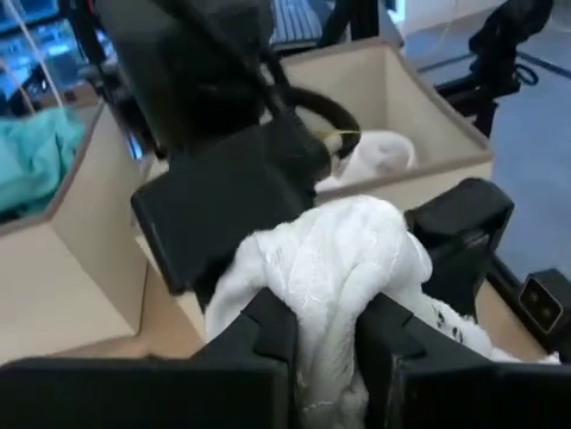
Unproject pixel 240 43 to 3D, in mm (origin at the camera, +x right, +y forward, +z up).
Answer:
(-18, 150, 67)

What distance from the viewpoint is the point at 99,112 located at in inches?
21.25

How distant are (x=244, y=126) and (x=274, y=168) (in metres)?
0.05

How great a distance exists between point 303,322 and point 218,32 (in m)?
0.12

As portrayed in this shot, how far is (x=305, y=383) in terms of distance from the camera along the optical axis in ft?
0.25

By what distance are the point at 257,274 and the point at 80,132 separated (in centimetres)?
46.5

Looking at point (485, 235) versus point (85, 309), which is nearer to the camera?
point (485, 235)

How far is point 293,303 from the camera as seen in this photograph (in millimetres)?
79

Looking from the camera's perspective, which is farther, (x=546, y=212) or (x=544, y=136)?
(x=544, y=136)

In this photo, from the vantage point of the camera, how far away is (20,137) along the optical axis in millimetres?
425

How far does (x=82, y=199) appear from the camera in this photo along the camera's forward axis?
433 mm

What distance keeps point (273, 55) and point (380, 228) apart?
107 mm

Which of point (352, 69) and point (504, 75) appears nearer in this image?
point (352, 69)

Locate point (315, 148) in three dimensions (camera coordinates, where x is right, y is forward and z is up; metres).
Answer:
(0.010, 0.126, 0.021)

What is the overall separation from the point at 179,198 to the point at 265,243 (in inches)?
1.75

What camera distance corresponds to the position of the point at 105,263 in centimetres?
44.5

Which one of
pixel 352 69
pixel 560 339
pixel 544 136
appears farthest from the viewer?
pixel 544 136

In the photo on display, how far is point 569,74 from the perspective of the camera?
7.814 feet

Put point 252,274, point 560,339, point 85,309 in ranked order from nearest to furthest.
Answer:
point 252,274, point 560,339, point 85,309

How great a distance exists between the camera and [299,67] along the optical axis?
21.18 inches

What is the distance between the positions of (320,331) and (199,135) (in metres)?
0.12

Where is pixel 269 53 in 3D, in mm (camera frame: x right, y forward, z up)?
(-7, 163, 68)

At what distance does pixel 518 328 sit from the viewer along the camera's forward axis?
400 mm
